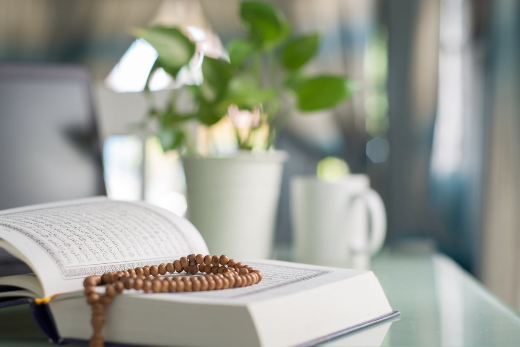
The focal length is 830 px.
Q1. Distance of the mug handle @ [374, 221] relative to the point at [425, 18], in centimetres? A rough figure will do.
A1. 41

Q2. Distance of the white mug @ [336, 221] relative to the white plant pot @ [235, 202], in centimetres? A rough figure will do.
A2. 13

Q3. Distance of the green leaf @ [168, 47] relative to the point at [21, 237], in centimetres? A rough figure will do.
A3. 31

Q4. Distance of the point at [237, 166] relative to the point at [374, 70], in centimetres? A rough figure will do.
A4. 48

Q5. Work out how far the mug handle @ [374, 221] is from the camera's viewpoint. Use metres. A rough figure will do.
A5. 0.98

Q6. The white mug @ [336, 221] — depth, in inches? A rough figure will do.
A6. 39

